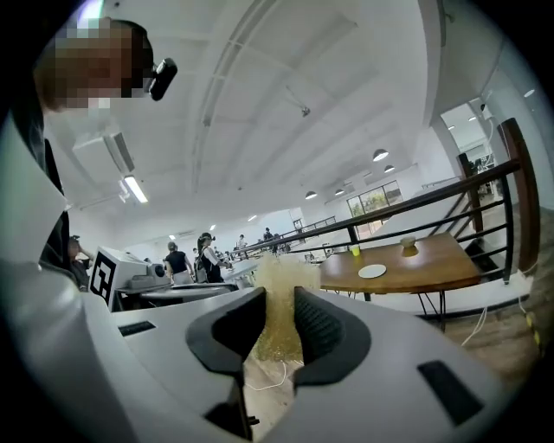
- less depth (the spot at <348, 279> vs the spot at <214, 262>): the spot at <348, 279>
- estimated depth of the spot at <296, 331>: 0.10 m
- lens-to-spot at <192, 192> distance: 3.97 m
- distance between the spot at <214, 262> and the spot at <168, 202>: 3.55 m
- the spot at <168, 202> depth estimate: 3.74 m
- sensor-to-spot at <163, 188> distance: 3.10 m
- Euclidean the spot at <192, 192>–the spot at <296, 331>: 5.03 m
